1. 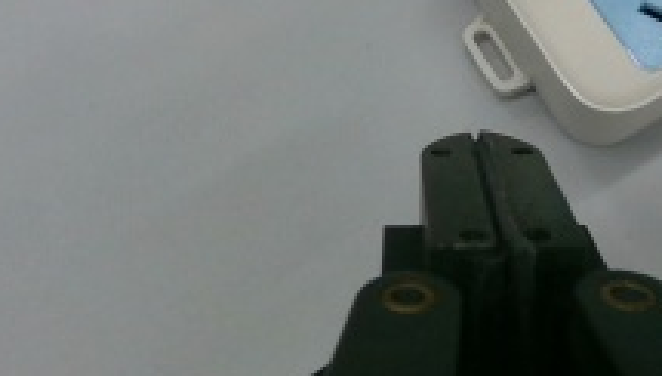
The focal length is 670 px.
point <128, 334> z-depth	7 inches
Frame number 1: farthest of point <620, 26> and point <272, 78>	Point <272, 78>
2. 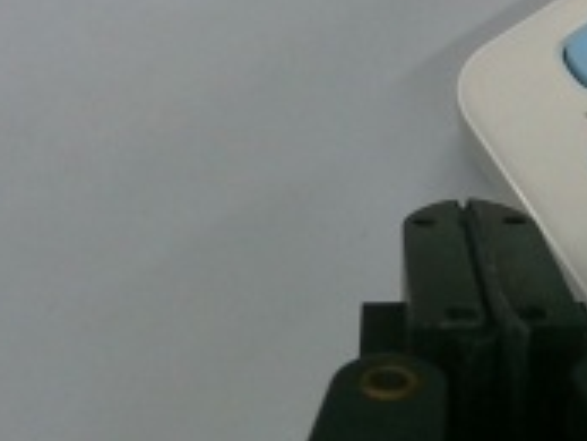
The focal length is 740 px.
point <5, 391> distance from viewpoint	8 inches
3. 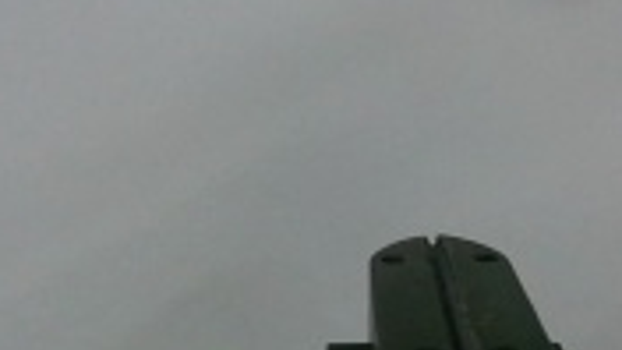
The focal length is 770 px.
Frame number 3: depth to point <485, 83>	7 inches
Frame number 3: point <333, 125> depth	7 inches
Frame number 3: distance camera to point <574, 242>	6 inches
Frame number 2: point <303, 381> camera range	7 inches
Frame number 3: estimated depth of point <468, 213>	6 inches
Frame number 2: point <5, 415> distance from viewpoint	8 inches
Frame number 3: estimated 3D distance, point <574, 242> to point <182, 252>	3 inches
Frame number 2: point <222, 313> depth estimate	7 inches
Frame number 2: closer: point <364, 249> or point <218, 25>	Point <364, 249>
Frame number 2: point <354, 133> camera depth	7 inches
